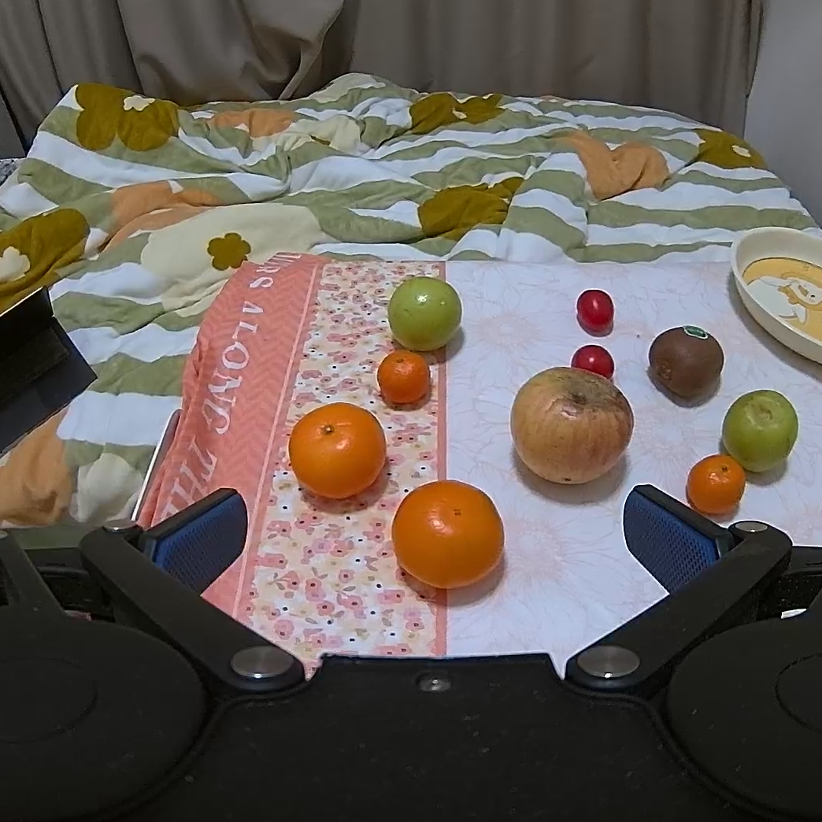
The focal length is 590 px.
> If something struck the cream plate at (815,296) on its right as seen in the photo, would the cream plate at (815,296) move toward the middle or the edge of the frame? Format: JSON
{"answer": "the middle"}
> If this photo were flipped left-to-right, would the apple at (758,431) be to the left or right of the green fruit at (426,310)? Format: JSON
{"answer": "left"}
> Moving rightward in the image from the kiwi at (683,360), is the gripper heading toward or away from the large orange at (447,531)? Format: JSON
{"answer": "away from"}
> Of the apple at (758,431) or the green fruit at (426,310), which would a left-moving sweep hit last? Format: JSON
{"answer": "the green fruit"}
